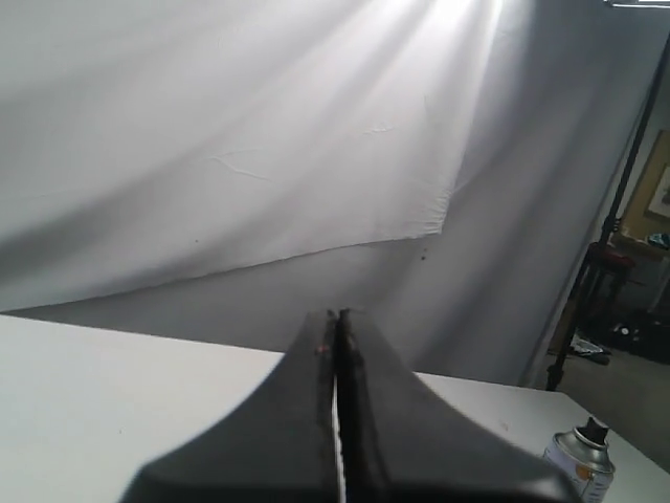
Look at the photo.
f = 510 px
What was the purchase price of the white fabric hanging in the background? The photo cannot show that.
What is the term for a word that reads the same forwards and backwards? Such a word is called a palindrome.
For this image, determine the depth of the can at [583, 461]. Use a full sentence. The camera depth at the can at [583, 461] is 18.8 inches.
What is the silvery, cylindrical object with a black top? It is a spray can.
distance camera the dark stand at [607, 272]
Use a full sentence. The camera is separated from the dark stand at [607, 272] by 171.5 inches.
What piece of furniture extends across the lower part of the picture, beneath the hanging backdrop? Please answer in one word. Table
